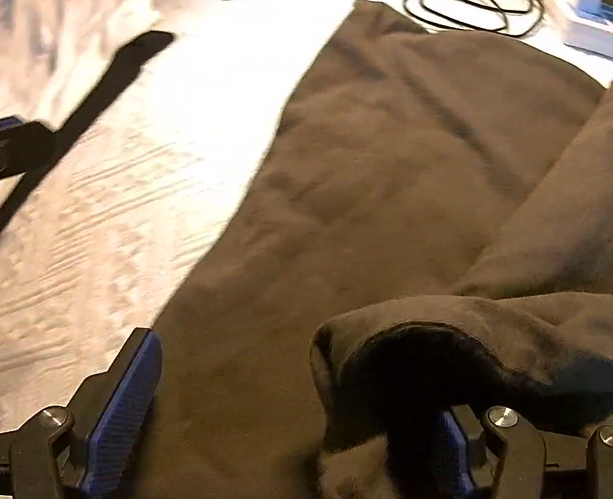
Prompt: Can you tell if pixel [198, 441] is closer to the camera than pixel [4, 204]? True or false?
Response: true

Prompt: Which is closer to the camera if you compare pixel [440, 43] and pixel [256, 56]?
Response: Pixel [440, 43] is nearer the lens.

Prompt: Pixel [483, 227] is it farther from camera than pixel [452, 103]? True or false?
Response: false

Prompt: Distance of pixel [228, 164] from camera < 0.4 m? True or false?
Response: true

